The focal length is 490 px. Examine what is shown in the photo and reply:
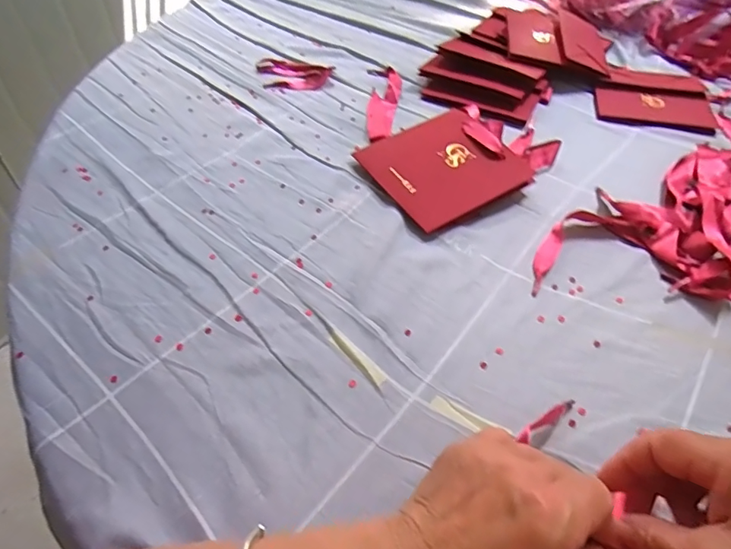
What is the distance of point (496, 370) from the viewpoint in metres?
0.371

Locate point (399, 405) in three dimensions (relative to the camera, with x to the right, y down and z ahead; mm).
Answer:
(24, 94, 349)

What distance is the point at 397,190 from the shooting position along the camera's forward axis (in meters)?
0.498

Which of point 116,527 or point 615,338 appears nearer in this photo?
point 116,527

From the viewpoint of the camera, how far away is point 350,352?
0.376 m

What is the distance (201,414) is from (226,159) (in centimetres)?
31.0

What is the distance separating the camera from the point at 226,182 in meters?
0.518

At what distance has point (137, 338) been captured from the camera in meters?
0.385

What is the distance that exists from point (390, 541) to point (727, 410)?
0.952 ft

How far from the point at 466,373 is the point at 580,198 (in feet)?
0.859

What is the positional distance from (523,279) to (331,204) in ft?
0.662

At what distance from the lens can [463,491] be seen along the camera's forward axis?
222mm

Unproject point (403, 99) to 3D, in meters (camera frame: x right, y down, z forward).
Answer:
(0.050, -0.230, 0.640)

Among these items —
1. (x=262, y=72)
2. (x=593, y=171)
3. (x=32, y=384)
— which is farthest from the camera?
(x=262, y=72)

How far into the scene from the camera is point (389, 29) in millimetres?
790

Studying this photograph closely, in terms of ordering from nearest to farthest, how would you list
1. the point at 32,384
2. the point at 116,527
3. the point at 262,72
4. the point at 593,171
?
the point at 116,527
the point at 32,384
the point at 593,171
the point at 262,72

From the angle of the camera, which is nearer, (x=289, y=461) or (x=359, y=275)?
(x=289, y=461)

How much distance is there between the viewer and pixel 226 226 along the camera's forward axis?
1.548ft

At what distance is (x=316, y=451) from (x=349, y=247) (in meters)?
0.191

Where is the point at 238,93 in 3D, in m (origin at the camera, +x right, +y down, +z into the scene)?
(-0.169, -0.241, 0.648)

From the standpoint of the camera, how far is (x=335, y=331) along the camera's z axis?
38.8 centimetres

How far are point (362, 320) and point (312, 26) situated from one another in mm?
609

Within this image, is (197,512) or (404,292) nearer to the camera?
(197,512)
